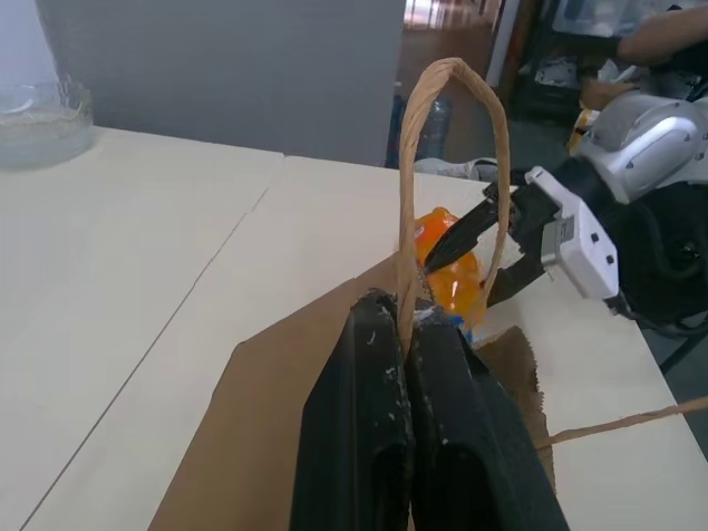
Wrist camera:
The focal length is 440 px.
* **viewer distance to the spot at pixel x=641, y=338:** 373 millimeters
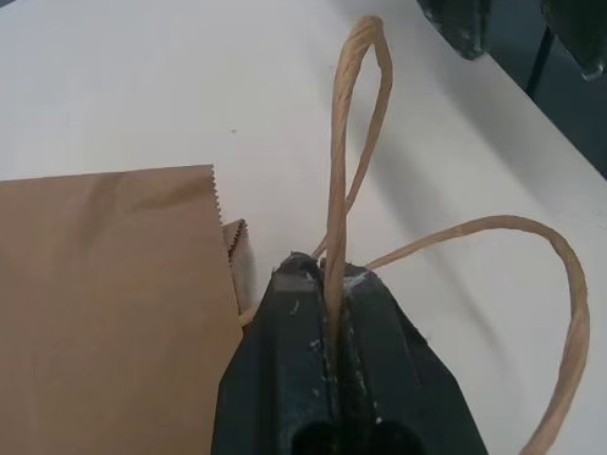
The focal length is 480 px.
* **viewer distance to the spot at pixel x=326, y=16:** 304 millimeters
